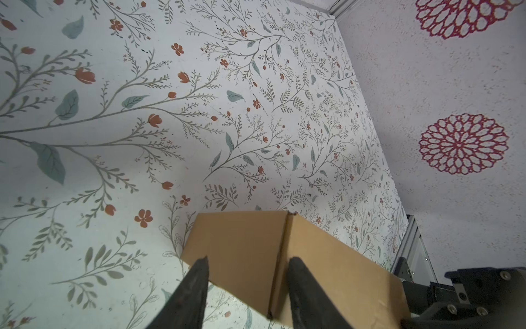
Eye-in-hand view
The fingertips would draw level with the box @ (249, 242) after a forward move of 1.8 centimeters.
